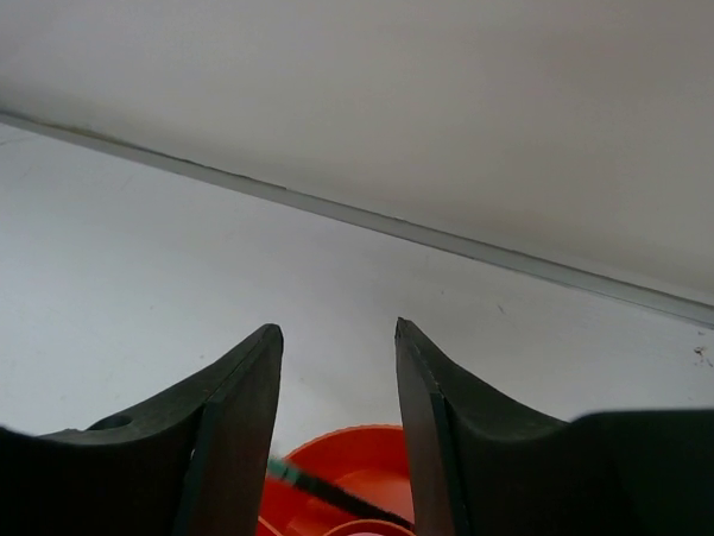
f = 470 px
Range to the green pen located at (317, 489)? In inches, please.
Answer: 9
What's the camera depth reading for pixel (512, 232)? In inches, please.
Answer: 15
Camera distance of pixel (105, 291)? In inches, please.
Answer: 17
Camera distance of pixel (61, 275)? In inches, please.
Answer: 17
